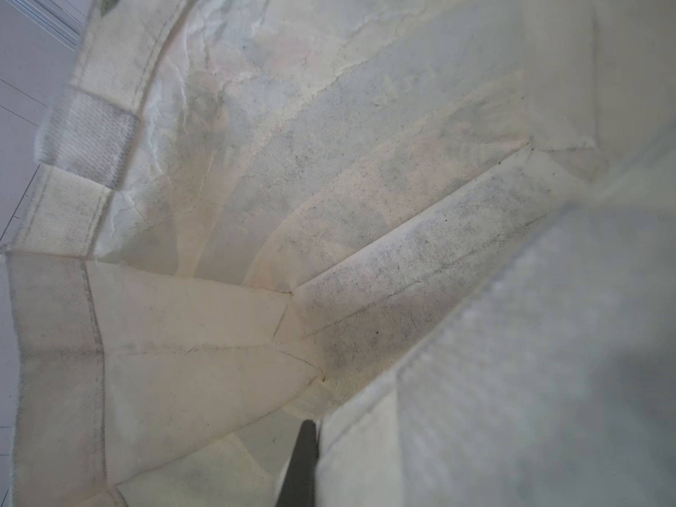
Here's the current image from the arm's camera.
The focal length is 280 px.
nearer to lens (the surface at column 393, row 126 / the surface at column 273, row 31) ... surface at column 273, row 31
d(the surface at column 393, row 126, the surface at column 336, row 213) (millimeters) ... 82
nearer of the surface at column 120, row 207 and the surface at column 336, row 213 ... surface at column 120, row 207
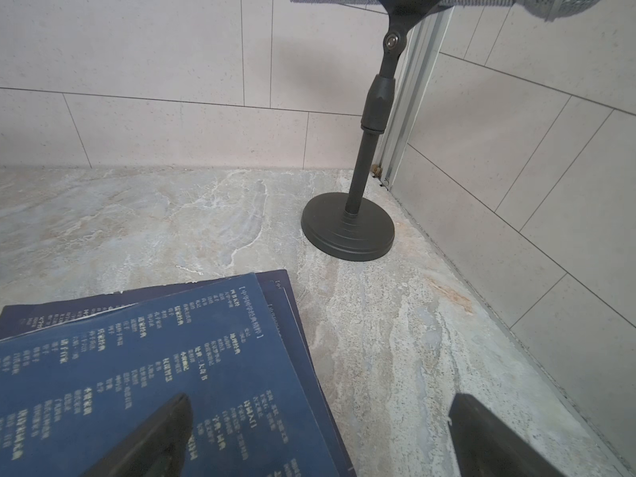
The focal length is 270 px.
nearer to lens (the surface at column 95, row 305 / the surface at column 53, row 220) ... surface at column 95, row 305
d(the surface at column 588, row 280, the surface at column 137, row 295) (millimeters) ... 364
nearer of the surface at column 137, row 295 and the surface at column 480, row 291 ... surface at column 137, row 295
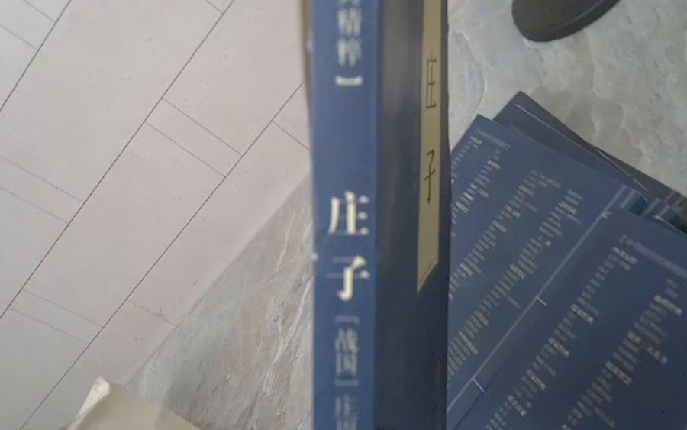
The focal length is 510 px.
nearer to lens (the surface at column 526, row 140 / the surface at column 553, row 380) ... surface at column 553, row 380
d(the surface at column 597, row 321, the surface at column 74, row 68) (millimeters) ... 569
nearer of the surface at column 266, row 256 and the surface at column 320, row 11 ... surface at column 320, row 11
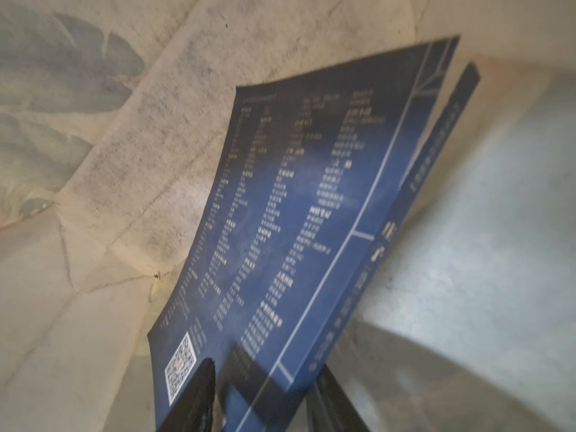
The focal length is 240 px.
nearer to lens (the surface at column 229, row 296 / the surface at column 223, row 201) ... surface at column 229, row 296
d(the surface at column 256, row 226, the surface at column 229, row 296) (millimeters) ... 37
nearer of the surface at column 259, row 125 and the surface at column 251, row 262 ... surface at column 251, row 262
